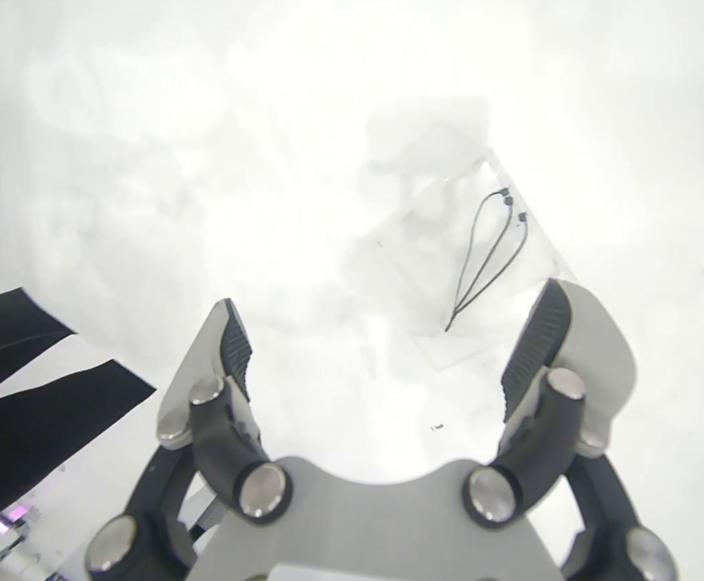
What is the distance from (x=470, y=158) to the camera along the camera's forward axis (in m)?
0.163

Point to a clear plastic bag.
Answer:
(421, 242)

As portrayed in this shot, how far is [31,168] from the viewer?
0.288 m

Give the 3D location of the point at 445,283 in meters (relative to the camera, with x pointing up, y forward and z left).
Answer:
(0.005, 0.199, -0.064)

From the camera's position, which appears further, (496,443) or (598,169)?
(496,443)

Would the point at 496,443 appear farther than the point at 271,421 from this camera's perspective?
No

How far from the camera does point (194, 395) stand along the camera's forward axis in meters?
0.087

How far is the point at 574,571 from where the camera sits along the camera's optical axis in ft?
0.197

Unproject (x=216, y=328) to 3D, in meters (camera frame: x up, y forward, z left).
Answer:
(-0.013, 0.106, 0.045)

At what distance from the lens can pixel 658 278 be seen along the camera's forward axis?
5.99 inches

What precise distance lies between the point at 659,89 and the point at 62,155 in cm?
40.9

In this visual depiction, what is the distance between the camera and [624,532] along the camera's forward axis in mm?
59

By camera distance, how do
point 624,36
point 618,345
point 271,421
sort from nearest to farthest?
point 618,345 < point 624,36 < point 271,421

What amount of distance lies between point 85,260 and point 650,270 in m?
0.454

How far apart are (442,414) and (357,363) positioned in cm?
8.1

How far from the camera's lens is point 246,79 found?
0.190 metres

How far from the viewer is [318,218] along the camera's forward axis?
212mm

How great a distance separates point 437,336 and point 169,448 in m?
0.173
